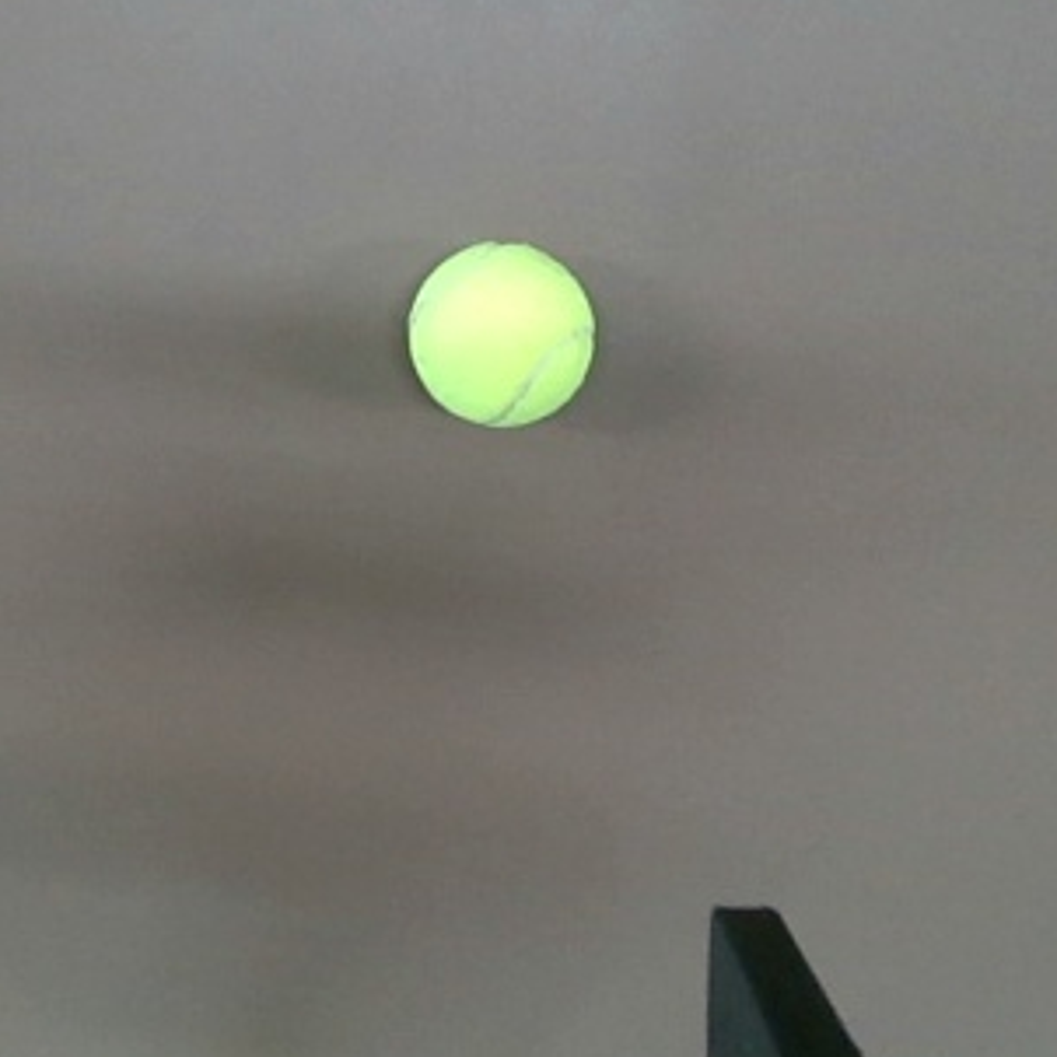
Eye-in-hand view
Q: The tennis ball less wide than 0.1 m? True or false?
A: true
Q: How far off is the tennis ball from whoever took this picture? Tell me briefly.
A: In camera coordinates, the tennis ball has a depth of 0.466 m.
